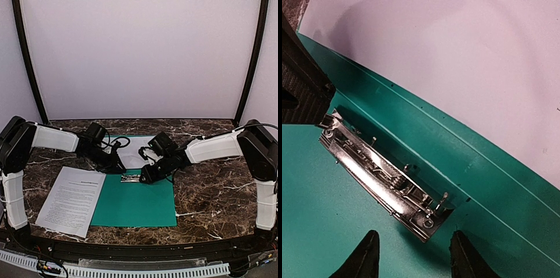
> Horizontal alignment with the folder seen at [293, 191] requires moving which way, left or right?
left
> Is the folder seen at [293, 191] beyond where the jaws end up after a 10 cm advance along their pointing direction?
no
